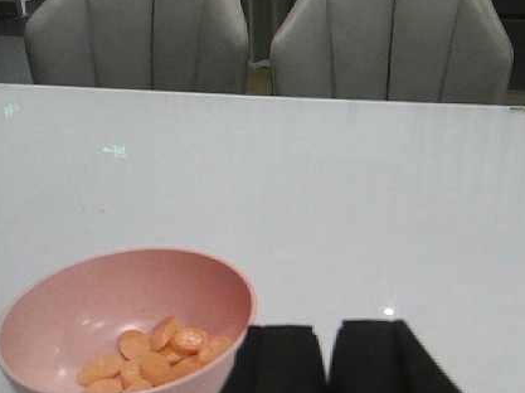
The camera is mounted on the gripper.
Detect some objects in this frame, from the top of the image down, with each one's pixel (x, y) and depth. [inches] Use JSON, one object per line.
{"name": "orange carrot slice", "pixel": [164, 331], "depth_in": 14.9}
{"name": "orange carrot slice", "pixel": [186, 340], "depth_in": 14.6}
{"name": "orange carrot slice", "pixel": [132, 343], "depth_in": 14.8}
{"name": "orange carrot slice", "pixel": [214, 347], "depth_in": 14.4}
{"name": "orange carrot slice", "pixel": [173, 357], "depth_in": 14.5}
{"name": "orange carrot slice", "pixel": [106, 365], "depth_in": 14.3}
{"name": "orange carrot slice", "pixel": [154, 367], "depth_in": 14.0}
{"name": "orange carrot slice", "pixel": [186, 367], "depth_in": 13.9}
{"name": "orange carrot slice", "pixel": [130, 373], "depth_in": 14.1}

